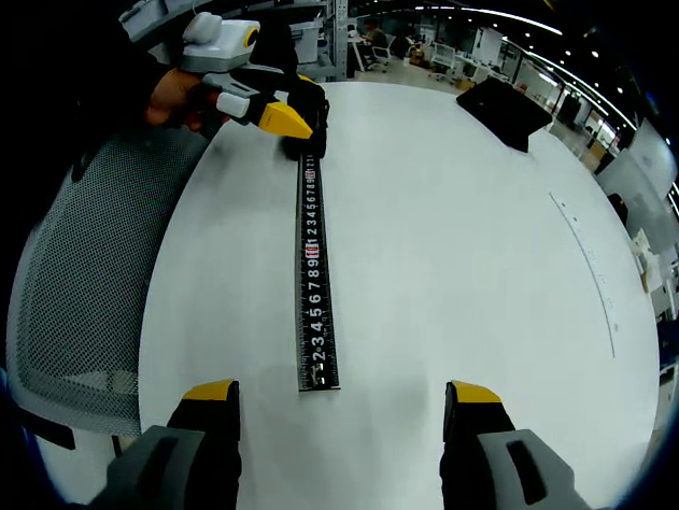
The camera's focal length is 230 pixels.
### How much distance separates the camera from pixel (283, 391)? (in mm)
134 mm

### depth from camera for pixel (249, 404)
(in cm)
12.8 cm

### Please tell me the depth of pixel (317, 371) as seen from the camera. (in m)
0.132 m

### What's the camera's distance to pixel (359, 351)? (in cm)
14.9 cm

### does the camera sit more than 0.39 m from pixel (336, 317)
no

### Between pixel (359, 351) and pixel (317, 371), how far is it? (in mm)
34 mm

